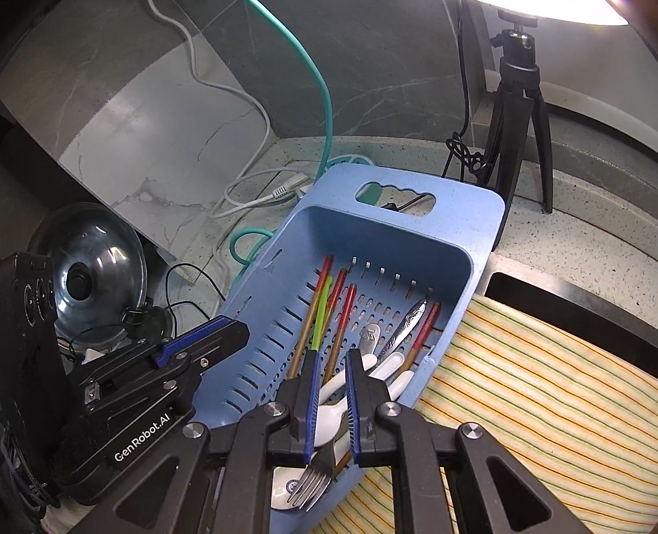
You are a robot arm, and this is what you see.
true distance the spot at pixel (559, 257) to the spot at pixel (515, 352) (cm)	13.6
how much farther the spot at pixel (277, 316) is than the spot at pixel (460, 137) (cm)	6.5
depth to the spot at pixel (515, 352) (cm)	15.3
